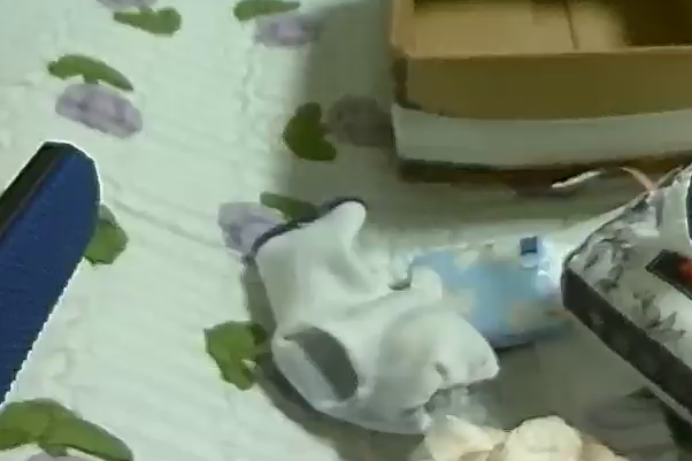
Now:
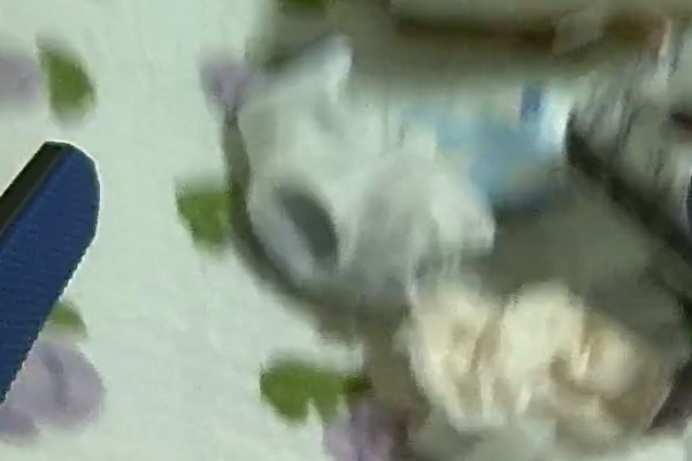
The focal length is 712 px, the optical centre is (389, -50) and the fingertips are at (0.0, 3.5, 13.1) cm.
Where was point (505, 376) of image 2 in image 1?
out of view
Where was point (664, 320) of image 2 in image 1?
[653, 442]
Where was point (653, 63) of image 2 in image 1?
[642, 207]
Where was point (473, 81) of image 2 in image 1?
[474, 231]
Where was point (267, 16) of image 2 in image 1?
[280, 165]
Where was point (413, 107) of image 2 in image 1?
[419, 255]
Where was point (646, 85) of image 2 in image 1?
[636, 227]
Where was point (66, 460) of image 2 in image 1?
out of view
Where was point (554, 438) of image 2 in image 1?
out of view
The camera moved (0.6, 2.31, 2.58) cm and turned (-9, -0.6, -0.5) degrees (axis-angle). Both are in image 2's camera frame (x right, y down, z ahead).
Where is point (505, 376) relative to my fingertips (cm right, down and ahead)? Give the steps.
Match in image 1: out of view, so can't triangulate
Depth ≈ 18.7 cm
Right of the camera ≈ 3.6 cm
Down from the camera ≈ 13.0 cm
Offset = (right, down, depth) - fingertips = (3.6, 13.0, 18.7) - (0.0, 3.5, 13.1) = (3.6, 9.5, 5.6) cm
Between the fingers? no
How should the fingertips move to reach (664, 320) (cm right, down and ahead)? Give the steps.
Match in image 1: (653, 442)
Lens distortion: too large to triangulate
Depth ≈ 21.4 cm
Right of the camera ≈ 9.8 cm
Down from the camera ≈ 13.1 cm
Offset = (right, down, depth) - fingertips = (9.8, 13.1, 21.4) - (0.0, 3.5, 13.1) = (9.8, 9.6, 8.3) cm
Between the fingers? no
